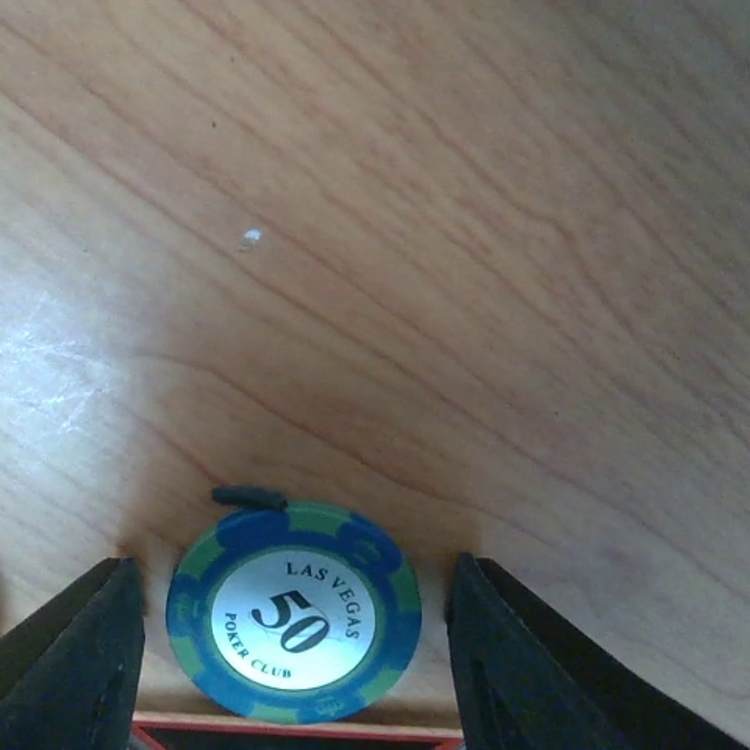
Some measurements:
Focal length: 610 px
For the fingers to point straight at the blue disc at [296, 610], how much horizontal and vertical travel is needed? In cm, please. Positive means right and up.

+0.0, -0.2

